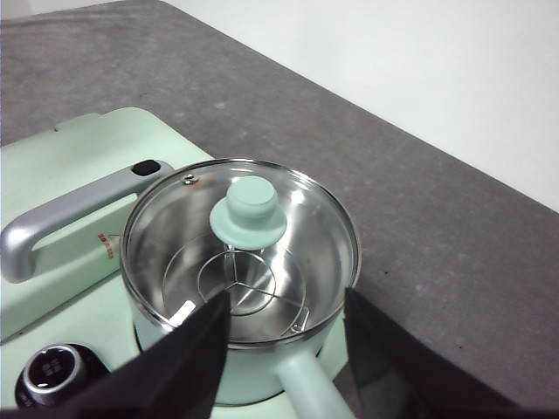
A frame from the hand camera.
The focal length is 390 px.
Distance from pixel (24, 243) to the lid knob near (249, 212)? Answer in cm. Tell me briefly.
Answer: Best guess: 15.4 cm.
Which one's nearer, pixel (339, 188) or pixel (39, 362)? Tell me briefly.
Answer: It looks like pixel (39, 362) is nearer.
